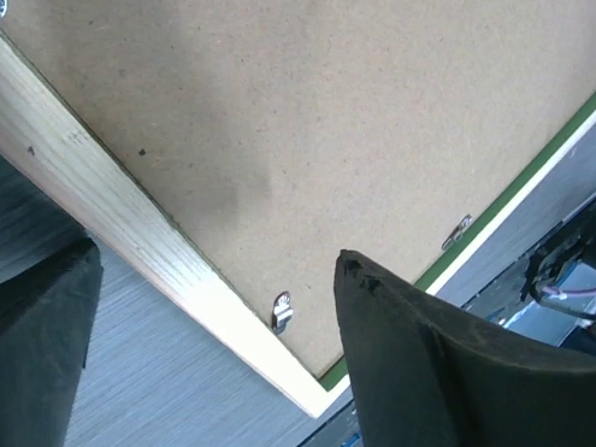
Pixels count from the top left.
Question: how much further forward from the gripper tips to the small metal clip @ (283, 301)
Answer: Roughly 1.0 in

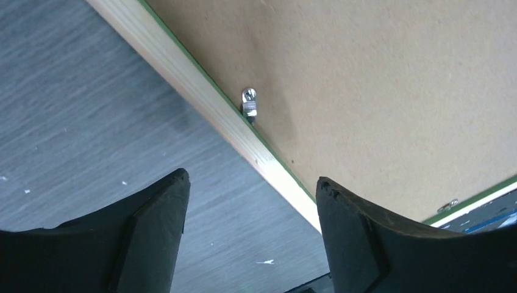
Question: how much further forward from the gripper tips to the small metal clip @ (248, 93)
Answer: Roughly 1.3 in

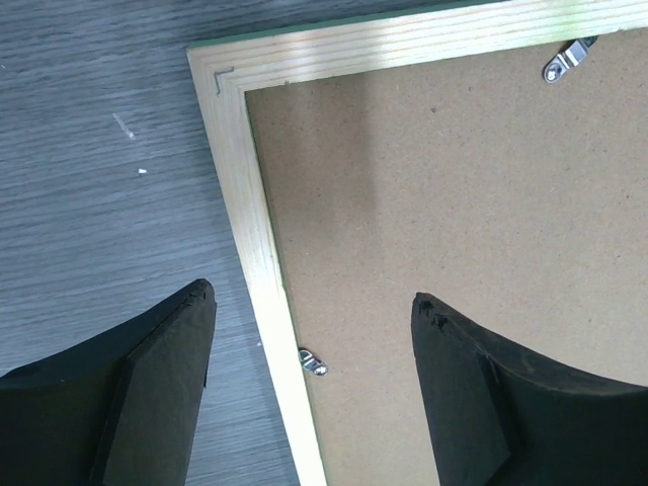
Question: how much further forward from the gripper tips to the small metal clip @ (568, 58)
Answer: Roughly 2.9 in

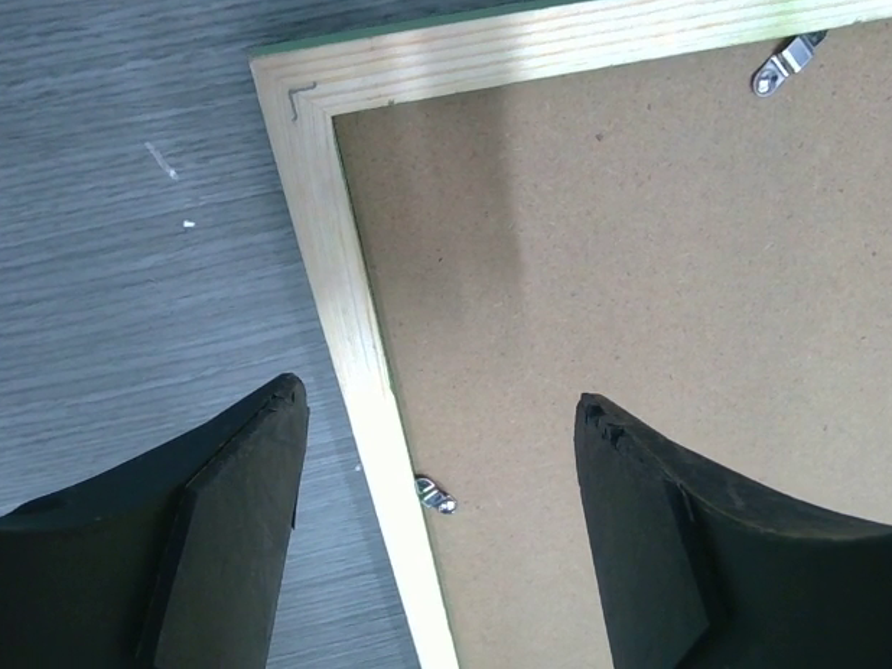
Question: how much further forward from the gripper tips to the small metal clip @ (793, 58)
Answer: Roughly 3.2 in

